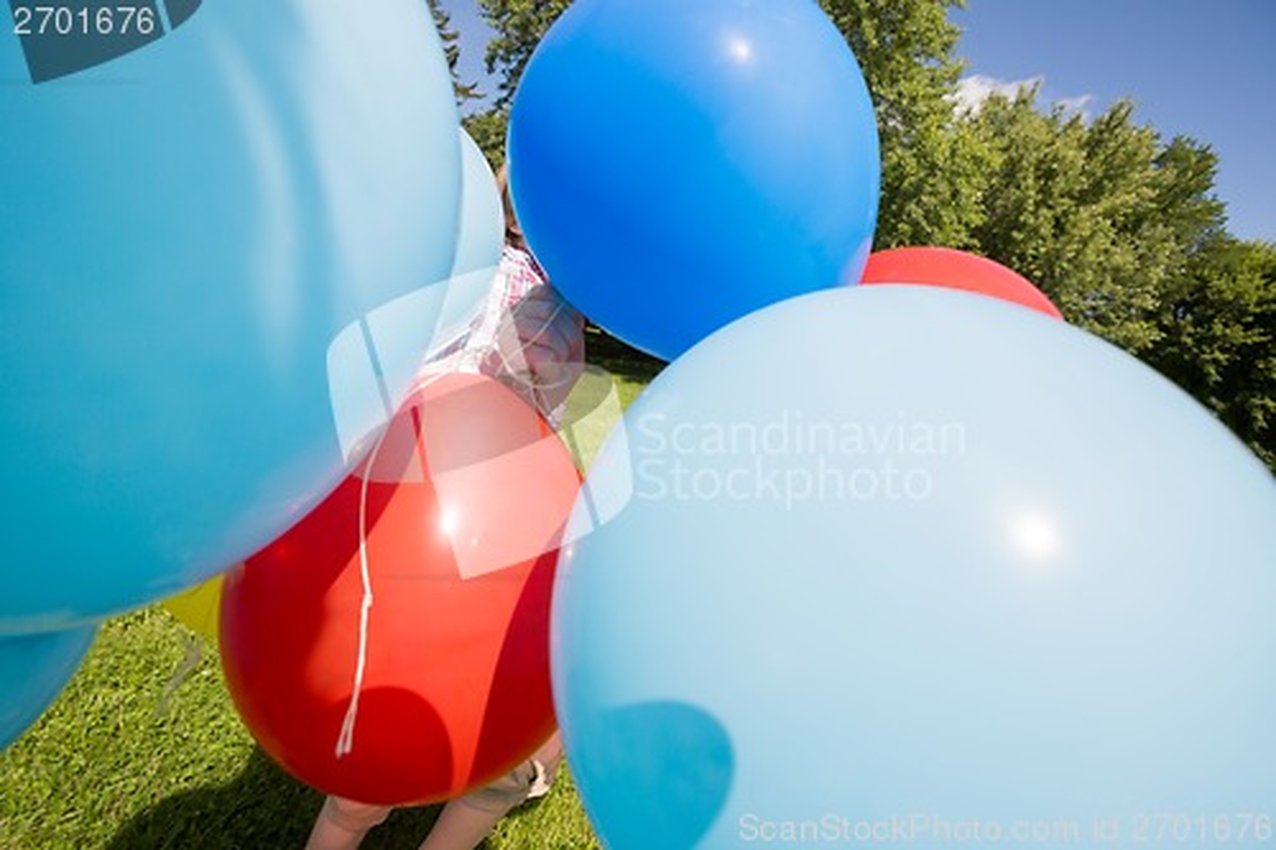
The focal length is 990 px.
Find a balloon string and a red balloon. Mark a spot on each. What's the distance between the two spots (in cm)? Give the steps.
Balloon string: at (368, 596), depth ≈ 62.3 cm
Red balloon: at (424, 606), depth ≈ 63.3 cm
Difference in the image plane ≈ 3.4 cm
Depth difference = 63.3 - 62.3 = 1.0 cm
Total distance = sqrt(difference in the image plane^2 + depth difference^2) = sqrt(3.4^2 + 1.0^2) = 3.5 cm
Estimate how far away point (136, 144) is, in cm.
41.9
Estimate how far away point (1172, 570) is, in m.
0.449
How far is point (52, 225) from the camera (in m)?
0.412
